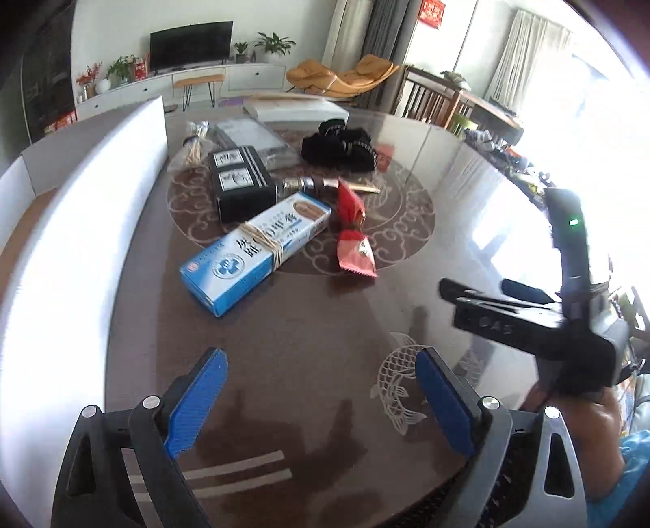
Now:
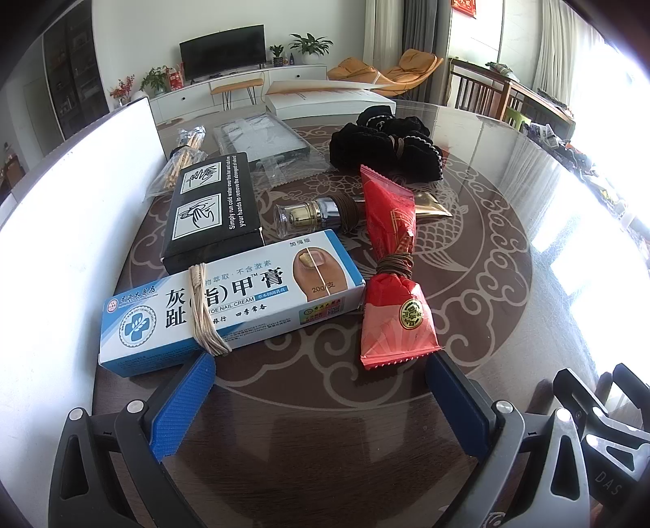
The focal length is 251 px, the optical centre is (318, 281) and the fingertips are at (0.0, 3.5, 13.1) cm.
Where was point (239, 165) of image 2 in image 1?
[252, 154]
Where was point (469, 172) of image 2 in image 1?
[397, 166]
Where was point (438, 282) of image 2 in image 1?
[369, 223]
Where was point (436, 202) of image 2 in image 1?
[370, 184]
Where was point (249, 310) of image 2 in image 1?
[291, 233]
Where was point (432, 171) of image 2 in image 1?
[369, 165]
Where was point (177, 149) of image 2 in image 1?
[190, 138]
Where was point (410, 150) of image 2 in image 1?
[355, 151]
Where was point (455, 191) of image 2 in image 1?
[384, 178]
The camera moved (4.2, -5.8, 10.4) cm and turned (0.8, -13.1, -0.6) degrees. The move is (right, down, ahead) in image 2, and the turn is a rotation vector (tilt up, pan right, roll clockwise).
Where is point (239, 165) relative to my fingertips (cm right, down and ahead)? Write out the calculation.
Match in image 1: (252, 154)
Lens distortion: large, but it has little effect on this depth
With the camera's turn undone = (252, 154) rotated by (-0.8, 13.1, 0.6) degrees = (312, 162)
Shift in x = 312 - 239 = 73 px
Pixels from centre = 312 - 318 = -6 px
Depth = (focal length * move right - pixels from centre * move ahead) / shift = (251 * 4.2 - (-6) * 10.4) / 73 = (1054.2 - (-62.4)) / 73 = 1116.6 / 73 = 15.3 cm
Right of the camera ~ -5.4 cm
Down from the camera ~ -8.0 cm
From the fingertips = (right, down, depth) - fingertips = (-5.4, -8.0, 15.3) - (0.0, 3.5, 13.1) = (-5.4, -11.5, 2.2) cm
Between the fingers? no
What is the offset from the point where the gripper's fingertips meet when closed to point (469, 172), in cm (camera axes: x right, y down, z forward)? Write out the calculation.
Match in image 1: (397, 166)
Lens distortion: too large to triangulate
Depth by eye ~ 23.0 cm
Right of the camera ~ 17.3 cm
Down from the camera ~ -12.6 cm
From the fingertips = (right, down, depth) - fingertips = (17.3, -12.6, 23.0) - (0.0, 3.5, 13.1) = (17.3, -16.1, 9.9) cm
Between the fingers? no
